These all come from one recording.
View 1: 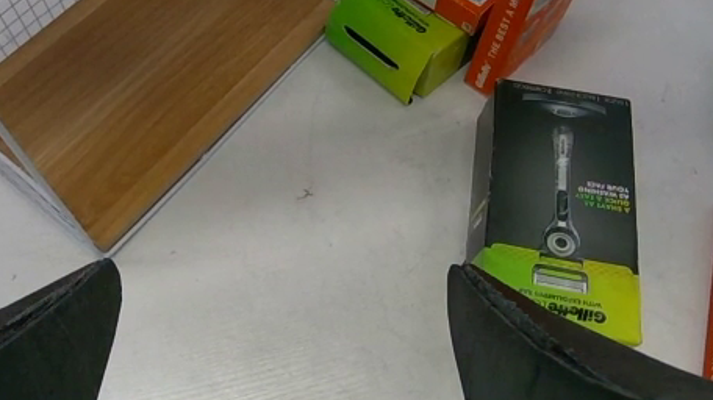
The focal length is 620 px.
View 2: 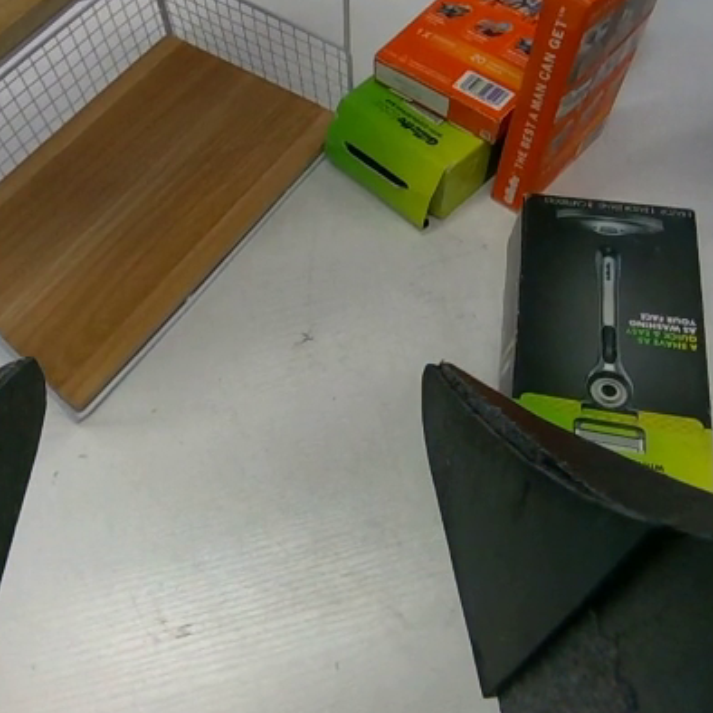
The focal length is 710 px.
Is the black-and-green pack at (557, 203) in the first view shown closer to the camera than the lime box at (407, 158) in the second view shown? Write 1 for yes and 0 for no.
1
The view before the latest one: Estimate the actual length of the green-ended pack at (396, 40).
Approx. 10.8 cm.
